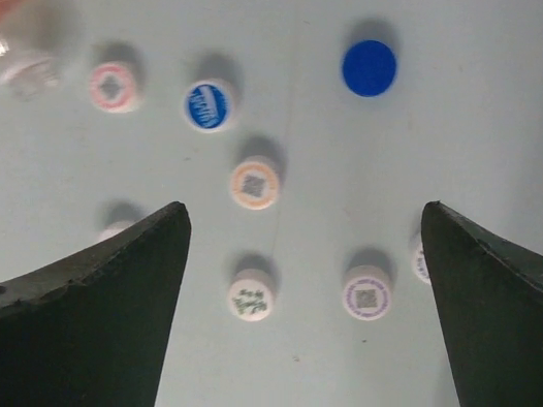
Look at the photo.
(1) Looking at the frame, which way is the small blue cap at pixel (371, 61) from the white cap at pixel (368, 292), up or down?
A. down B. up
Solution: B.
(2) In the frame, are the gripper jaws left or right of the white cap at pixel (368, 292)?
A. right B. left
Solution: B.
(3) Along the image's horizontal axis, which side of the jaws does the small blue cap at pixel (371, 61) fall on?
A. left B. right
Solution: B.
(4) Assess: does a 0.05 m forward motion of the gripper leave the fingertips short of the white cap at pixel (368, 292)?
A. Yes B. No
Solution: B.
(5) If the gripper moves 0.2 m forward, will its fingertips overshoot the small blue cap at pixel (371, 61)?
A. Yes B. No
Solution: A.
